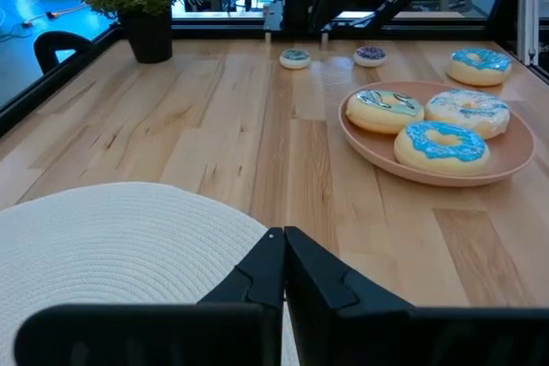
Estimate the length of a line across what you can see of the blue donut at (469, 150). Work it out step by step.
Physical size ≈ 6.6 cm
Edges: (411, 138), (485, 143)
Size in the image = √((485 - 411)² + (143 - 138)²) = 74 px
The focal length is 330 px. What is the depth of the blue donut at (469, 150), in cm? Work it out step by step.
Depth = focal length × physical size / size in the image = 330 × 6.6 / 74 = 29.4 cm
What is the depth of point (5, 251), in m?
0.267
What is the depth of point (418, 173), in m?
0.294
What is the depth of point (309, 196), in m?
0.311
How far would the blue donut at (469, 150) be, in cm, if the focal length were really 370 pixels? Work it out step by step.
Depth = focal length × physical size / size in the image = 370 × 6.6 / 74 = 33.0 cm
